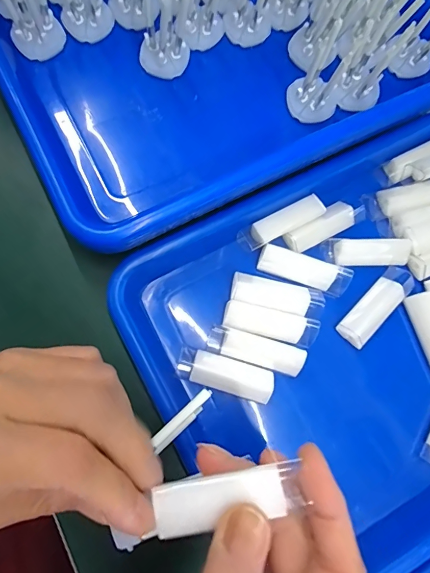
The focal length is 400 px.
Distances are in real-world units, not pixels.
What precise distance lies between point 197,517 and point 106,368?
0.242 feet

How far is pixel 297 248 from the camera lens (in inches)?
11.85

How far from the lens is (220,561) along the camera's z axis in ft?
0.548

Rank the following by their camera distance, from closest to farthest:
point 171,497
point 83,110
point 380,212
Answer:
point 171,497
point 83,110
point 380,212

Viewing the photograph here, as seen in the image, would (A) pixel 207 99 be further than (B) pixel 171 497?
Yes

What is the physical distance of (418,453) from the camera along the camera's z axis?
29.8 cm

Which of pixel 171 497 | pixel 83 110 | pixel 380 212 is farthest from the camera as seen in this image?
pixel 380 212

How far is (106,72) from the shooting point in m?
0.287

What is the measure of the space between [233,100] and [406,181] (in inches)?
6.10

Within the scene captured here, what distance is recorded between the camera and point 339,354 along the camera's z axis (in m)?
0.299

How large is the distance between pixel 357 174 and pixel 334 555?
0.254 metres

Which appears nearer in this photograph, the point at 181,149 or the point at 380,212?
the point at 181,149

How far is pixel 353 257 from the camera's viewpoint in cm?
31.0

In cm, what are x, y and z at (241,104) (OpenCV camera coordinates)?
(2.0, -14.3, 30.0)

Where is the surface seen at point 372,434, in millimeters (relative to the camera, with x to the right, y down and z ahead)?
(110, 103, 300)

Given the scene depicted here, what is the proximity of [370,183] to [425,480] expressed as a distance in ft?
0.715

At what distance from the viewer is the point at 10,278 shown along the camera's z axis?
28.0 centimetres

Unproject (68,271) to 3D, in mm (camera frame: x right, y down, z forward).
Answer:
(-110, -13, 291)

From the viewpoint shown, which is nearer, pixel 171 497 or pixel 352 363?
pixel 171 497

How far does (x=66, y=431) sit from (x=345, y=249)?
23.1 centimetres

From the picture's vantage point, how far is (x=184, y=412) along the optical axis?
0.672ft

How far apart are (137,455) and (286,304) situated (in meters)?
0.157

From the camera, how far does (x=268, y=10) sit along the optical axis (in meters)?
0.295
